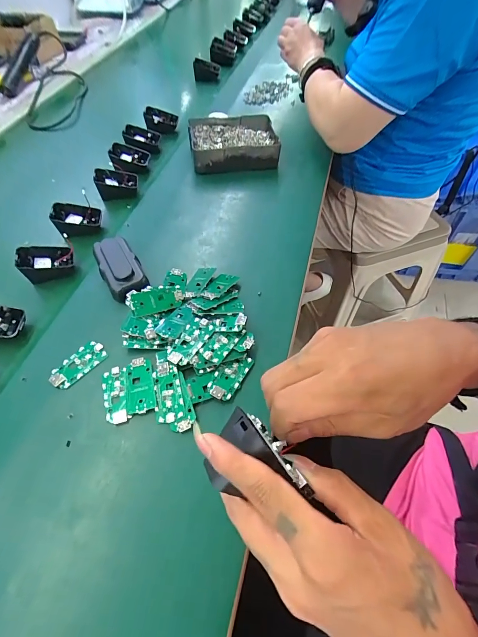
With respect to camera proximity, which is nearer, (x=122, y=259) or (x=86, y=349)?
(x=86, y=349)

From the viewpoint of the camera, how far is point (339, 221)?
74.0 centimetres

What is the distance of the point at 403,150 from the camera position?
616 mm

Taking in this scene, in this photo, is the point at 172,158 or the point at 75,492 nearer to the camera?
the point at 75,492

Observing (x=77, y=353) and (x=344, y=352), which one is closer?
(x=344, y=352)

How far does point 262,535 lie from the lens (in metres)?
0.17

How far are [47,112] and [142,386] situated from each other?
31.18 inches

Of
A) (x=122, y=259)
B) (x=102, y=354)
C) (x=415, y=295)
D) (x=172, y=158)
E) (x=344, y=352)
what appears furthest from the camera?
(x=415, y=295)

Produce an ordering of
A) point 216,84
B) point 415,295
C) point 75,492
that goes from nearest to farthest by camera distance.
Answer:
point 75,492 < point 216,84 < point 415,295

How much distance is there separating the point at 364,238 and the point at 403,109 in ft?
0.96

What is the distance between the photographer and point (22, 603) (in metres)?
0.26

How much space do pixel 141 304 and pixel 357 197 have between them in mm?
579

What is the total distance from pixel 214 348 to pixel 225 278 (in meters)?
0.11

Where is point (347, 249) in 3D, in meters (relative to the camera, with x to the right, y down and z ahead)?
(0.274, -0.174, 0.803)

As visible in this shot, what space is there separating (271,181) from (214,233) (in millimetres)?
179

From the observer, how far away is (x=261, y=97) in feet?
2.56

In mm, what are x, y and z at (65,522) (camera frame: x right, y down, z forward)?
(-158, 186, 289)

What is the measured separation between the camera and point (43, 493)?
0.30m

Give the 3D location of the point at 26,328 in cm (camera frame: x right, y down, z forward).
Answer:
(-27.2, 1.3, 40.6)

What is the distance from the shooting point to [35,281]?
441 millimetres

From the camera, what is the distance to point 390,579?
0.476ft

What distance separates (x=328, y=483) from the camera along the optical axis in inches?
7.13

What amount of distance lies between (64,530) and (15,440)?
0.344ft
